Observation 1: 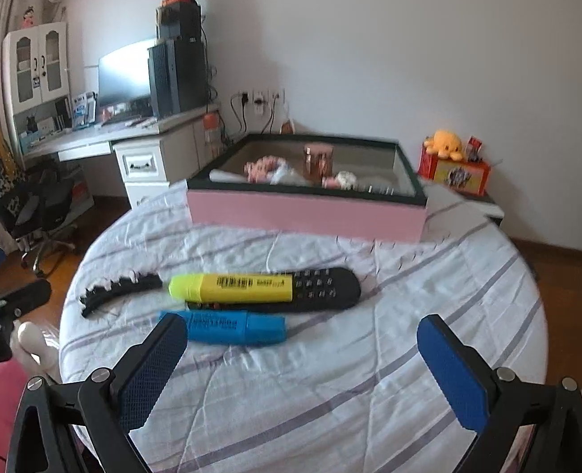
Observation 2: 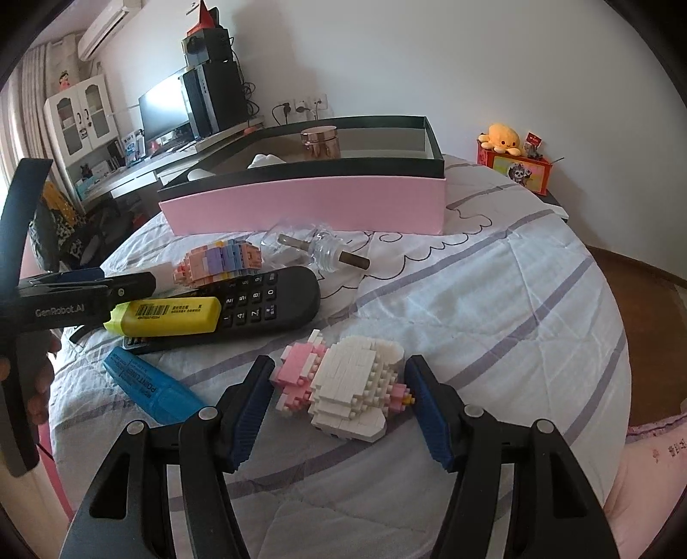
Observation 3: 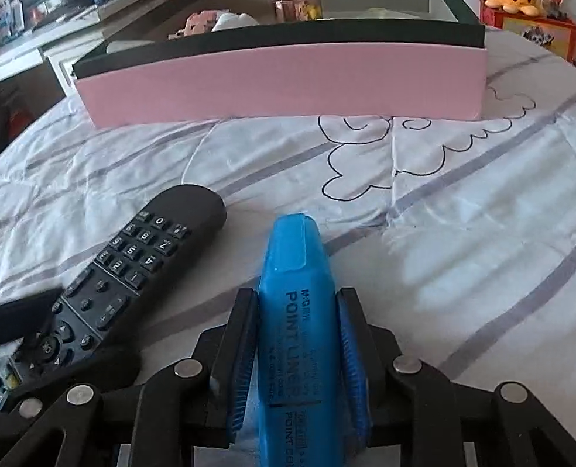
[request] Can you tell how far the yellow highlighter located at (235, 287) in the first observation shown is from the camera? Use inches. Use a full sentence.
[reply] Measured from the camera, the yellow highlighter located at (235, 287) in the first observation shown is 8.1 inches away.
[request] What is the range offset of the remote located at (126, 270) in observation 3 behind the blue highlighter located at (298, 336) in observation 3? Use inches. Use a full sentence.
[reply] How much farther the remote located at (126, 270) in observation 3 is than the blue highlighter located at (298, 336) in observation 3 from the camera: 1.2 inches.
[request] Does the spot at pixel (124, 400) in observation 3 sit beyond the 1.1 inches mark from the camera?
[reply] yep
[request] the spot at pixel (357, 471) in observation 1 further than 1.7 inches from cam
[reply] yep
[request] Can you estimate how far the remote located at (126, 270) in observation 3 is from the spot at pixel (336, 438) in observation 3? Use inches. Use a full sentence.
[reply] In the real scene, the spot at pixel (336, 438) in observation 3 and the remote located at (126, 270) in observation 3 are separated by 3.8 inches, point to point.
